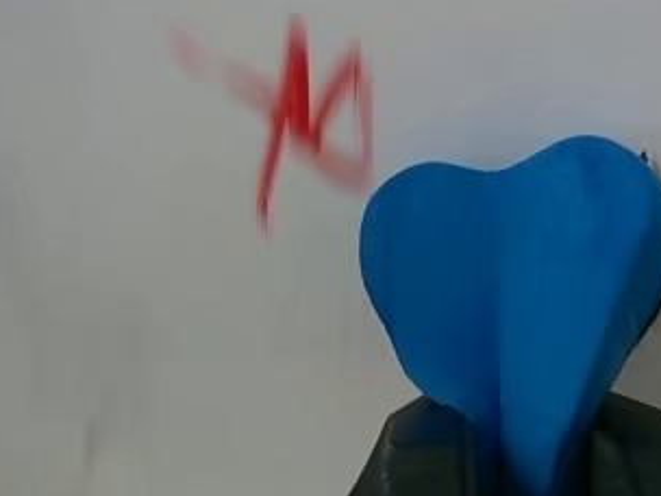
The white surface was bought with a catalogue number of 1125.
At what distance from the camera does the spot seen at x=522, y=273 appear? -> approximately 9 centimetres
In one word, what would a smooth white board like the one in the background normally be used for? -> Writing
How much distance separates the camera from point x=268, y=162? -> approximately 11 centimetres
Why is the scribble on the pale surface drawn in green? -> The scribble is actually red, not green.
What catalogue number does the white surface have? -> Number 1125
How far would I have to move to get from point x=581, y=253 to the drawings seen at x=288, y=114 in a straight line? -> approximately 4 centimetres
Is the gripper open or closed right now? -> It looks closed
